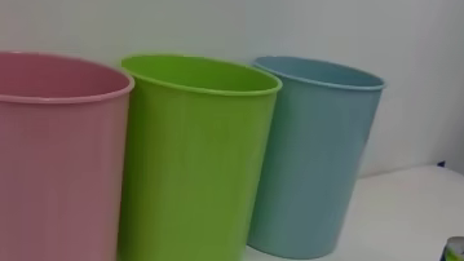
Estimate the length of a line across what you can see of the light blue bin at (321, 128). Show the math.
Actual size ≈ 25.9 cm
Opposite edges: (313, 257), (320, 61)
Size in pixels = √((320 − 313)² + (257 − 61)²) = 196 px
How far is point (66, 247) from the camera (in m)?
0.407
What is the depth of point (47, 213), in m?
0.386
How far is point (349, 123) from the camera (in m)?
0.573
